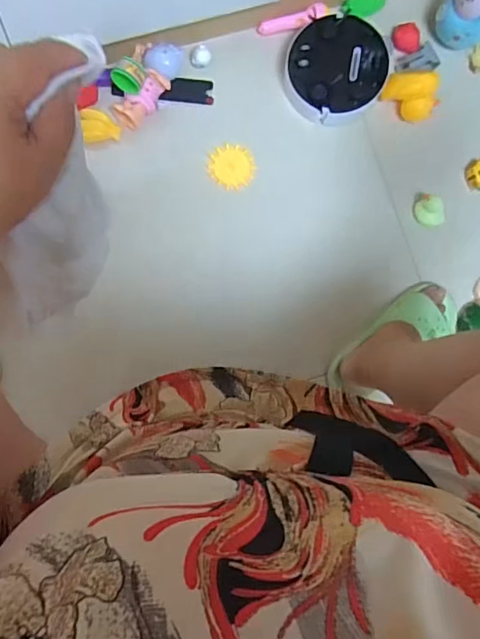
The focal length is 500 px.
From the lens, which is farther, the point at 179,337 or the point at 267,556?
the point at 179,337

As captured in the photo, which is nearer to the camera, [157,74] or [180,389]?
[180,389]

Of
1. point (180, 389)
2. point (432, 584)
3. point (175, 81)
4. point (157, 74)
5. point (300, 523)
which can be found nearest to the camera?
point (432, 584)

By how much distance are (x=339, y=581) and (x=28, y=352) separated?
24.86 inches

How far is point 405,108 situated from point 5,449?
83.2 centimetres

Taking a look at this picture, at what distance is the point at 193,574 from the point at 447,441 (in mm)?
278

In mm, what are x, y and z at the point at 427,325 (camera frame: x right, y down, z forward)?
(281, 10, 812)

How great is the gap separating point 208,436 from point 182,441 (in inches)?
0.80

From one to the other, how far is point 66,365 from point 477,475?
59.7 cm

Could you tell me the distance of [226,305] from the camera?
868mm

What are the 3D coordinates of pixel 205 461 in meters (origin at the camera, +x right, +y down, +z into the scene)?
(-0.026, 0.100, 0.350)

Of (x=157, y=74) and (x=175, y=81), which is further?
(x=175, y=81)

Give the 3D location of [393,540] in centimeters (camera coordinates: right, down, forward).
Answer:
(7.5, 11.0, 26.1)

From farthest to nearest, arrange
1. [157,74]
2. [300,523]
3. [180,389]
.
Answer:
[157,74], [180,389], [300,523]

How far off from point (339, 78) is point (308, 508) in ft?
2.414

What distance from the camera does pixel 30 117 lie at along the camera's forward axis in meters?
0.247

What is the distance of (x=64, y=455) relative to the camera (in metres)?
0.423

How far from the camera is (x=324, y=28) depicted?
0.828 meters

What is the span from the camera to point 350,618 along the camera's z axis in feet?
0.751

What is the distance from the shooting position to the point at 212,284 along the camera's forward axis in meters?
0.865

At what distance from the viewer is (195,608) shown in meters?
0.215

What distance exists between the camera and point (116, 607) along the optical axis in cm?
20.8

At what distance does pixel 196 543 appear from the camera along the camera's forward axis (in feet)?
0.792
